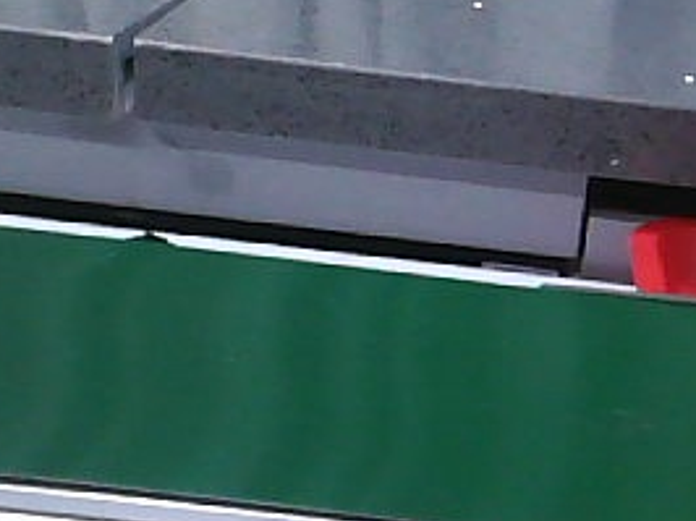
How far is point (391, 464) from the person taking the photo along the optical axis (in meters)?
0.35

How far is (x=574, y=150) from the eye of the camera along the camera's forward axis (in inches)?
23.60

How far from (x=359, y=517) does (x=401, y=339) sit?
0.10 meters

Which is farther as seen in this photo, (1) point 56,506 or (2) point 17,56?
(2) point 17,56

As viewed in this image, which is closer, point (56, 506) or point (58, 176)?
point (56, 506)

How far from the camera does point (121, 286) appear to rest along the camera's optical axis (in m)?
0.44

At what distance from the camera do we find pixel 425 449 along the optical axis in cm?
35.3

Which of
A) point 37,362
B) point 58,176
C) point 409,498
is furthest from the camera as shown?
point 58,176

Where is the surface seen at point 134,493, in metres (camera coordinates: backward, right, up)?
(-0.330, -0.053, -0.059)

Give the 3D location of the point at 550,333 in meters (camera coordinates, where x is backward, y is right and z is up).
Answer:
(-0.423, 0.067, -0.024)

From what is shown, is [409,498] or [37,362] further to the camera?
[37,362]

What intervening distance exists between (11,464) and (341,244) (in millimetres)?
340

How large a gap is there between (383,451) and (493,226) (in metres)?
0.31

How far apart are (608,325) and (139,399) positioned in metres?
0.16

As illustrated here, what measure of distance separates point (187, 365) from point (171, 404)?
0.02m

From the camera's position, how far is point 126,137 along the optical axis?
0.65 metres

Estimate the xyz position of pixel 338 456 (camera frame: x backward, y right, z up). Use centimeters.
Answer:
(-34.7, -0.3, -5.3)

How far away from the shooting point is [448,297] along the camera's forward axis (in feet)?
1.46

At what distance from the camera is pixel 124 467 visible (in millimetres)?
339

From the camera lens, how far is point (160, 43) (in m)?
0.62

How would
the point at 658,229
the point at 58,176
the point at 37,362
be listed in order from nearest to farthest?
1. the point at 37,362
2. the point at 658,229
3. the point at 58,176

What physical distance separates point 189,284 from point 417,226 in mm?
226

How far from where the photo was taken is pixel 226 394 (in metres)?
0.38
